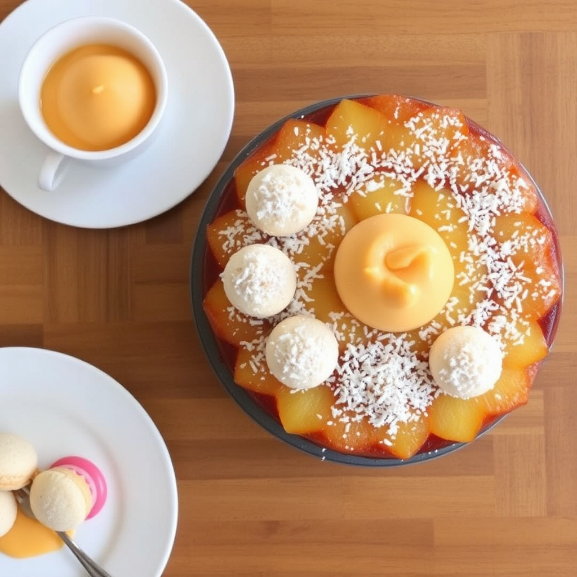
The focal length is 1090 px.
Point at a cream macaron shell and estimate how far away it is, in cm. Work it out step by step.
Location: (465, 362)
Edges: (429, 358), (502, 365)
Span in the image = √((502 - 429)² + (365 - 358)²) = 73 px
True span ≈ 4.1 cm
Distance from the camera = focal length · true span / span in the image = 1090 · 4.1 / 73 = 61.2 cm
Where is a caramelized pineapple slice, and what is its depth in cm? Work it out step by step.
Location: (531, 260)
Edges: (515, 214), (546, 312)
Span in the image = √((546 - 515)² + (312 - 214)²) = 103 px
True span ≈ 5.9 cm
Distance from the camera = focal length · true span / span in the image = 1090 · 5.9 / 103 = 62.4 cm
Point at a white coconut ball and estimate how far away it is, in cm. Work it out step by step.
Location: (260, 280)
Edges: (226, 263), (292, 297)
Span in the image = √((292 - 226)² + (297 - 263)²) = 74 px
True span ≈ 4.1 cm
Distance from the camera = focal length · true span / span in the image = 1090 · 4.1 / 74 = 60.4 cm
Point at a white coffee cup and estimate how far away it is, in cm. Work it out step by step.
Location: (52, 54)
Edges: (50, 189), (110, 18)
Span in the image = √((110 - 50)² + (189 - 18)²) = 181 px
True span ≈ 11.0 cm
Distance from the camera = focal length · true span / span in the image = 1090 · 11.0 / 181 = 66.2 cm
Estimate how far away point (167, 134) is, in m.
0.71
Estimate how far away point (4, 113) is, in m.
0.70
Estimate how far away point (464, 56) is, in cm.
73.6
